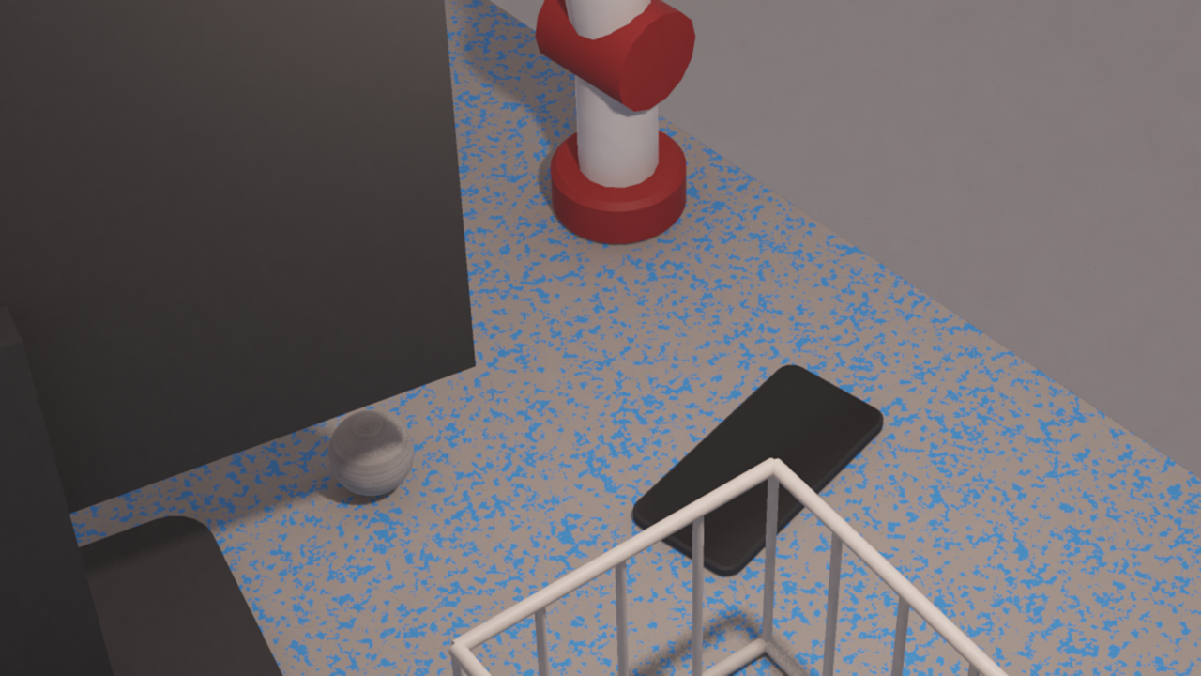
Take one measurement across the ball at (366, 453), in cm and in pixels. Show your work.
Real size: about 4.8 cm
Endpoints: (327, 453), (413, 453)
Apparent size = 413 - 327 = 86 px
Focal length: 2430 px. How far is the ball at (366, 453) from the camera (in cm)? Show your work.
Distance from the camera = focal length * real size / apparent size = 2430 * 4.8 / 86 = 135.6 cm
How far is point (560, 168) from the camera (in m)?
1.524
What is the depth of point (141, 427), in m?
1.185
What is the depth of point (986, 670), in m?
1.101
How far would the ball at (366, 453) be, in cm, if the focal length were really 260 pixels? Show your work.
Distance from the camera = focal length * real size / apparent size = 260 * 4.8 / 86 = 14.5 cm
